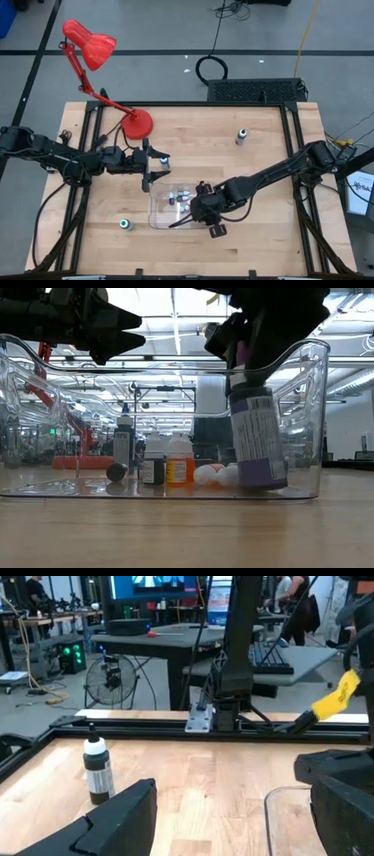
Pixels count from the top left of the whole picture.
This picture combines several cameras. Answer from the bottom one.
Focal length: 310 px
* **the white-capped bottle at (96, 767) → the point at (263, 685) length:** 58.0 cm
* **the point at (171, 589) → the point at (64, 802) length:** 115.9 cm
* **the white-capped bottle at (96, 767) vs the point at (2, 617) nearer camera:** the white-capped bottle at (96, 767)
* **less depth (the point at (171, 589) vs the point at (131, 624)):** the point at (131, 624)
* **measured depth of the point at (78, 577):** 500.0 cm
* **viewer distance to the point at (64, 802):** 46.4 cm
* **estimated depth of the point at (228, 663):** 57.6 cm
